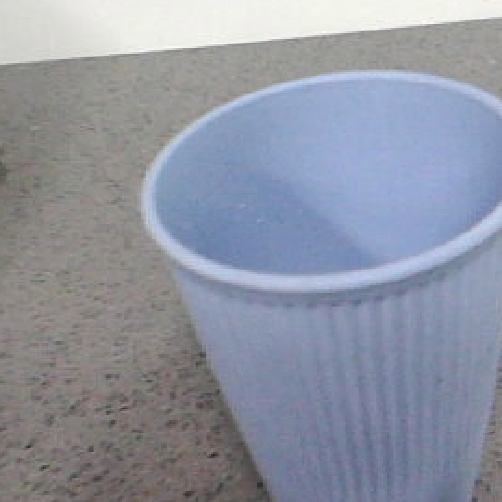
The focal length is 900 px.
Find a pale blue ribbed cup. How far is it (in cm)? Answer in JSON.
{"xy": [332, 215], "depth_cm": 23.4}
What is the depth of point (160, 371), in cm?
31.1
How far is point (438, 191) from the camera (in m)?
0.220
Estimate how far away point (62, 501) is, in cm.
27.3
